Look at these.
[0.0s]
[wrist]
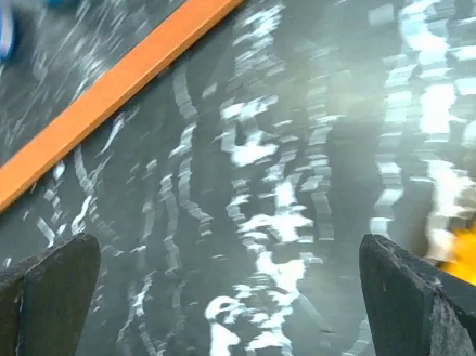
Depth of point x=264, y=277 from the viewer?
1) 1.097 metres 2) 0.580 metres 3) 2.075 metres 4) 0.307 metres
4)

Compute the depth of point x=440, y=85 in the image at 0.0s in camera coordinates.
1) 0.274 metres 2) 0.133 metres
1)

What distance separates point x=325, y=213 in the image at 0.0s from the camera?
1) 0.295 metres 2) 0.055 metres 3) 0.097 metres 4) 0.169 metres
1)

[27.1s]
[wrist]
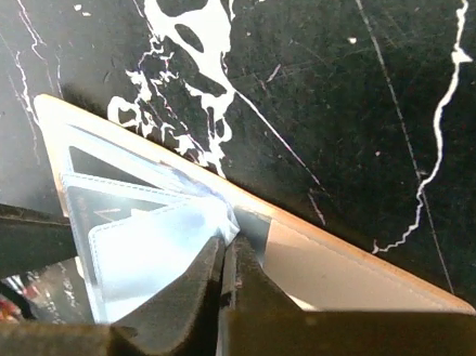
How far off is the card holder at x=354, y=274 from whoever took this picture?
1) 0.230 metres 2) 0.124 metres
2)

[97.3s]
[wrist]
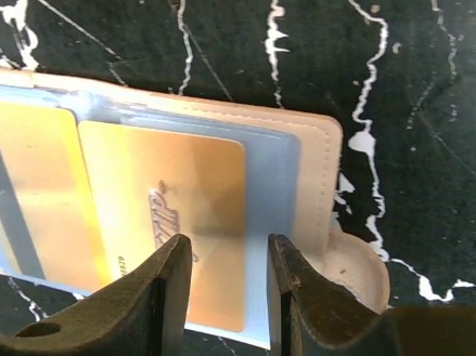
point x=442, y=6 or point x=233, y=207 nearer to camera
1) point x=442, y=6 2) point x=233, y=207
1)

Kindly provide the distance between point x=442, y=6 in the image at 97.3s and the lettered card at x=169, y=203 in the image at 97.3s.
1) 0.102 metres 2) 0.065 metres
1)

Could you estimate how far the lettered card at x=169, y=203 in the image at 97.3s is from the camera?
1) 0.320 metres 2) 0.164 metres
2)

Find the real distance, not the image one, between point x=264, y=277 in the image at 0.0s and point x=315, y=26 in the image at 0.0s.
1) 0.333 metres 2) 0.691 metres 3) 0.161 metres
3)

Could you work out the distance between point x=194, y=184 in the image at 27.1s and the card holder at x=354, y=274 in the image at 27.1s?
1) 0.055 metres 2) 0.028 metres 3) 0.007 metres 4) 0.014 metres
1)

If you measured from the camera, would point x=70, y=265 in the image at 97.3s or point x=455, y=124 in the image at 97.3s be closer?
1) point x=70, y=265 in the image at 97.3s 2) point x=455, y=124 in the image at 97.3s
2)

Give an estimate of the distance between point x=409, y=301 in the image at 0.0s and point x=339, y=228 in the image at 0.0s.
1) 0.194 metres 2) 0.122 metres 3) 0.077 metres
1)

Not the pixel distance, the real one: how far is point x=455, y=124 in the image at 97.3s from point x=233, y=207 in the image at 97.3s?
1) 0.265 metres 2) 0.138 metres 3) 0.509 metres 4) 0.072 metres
4)

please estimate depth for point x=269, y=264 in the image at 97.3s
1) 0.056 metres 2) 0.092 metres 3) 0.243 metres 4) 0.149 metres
4)

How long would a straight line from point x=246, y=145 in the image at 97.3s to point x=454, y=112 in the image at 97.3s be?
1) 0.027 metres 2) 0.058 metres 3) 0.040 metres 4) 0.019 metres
2)

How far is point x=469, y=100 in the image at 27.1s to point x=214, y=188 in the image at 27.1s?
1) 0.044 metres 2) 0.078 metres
2)

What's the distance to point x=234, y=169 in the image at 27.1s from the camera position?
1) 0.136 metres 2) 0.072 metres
1)

